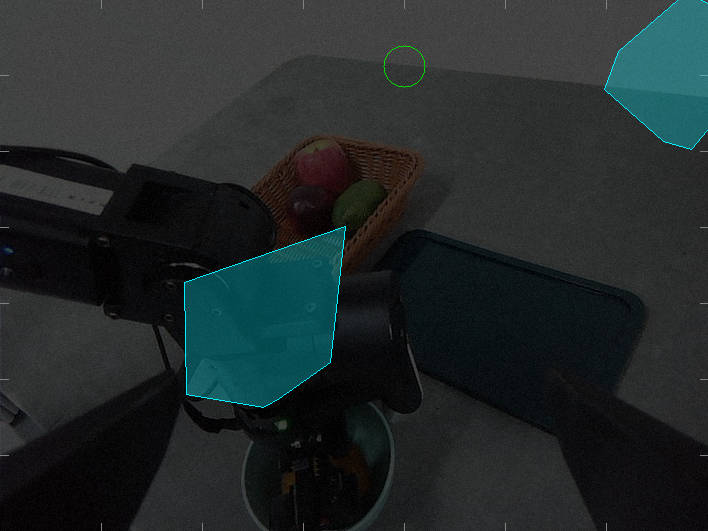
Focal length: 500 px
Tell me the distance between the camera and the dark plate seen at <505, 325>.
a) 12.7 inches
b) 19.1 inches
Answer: b)
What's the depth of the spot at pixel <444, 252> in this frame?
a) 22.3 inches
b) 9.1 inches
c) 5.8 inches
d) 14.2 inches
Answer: a)
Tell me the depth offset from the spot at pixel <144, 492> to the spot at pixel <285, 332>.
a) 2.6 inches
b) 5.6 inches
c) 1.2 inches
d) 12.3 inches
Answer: b)
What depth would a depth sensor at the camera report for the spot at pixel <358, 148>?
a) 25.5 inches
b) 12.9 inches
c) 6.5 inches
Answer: a)
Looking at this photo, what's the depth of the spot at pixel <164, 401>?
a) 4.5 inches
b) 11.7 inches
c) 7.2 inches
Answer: a)
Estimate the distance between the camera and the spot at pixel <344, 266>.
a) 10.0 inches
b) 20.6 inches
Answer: b)
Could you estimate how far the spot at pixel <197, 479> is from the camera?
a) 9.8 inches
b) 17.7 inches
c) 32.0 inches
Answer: b)
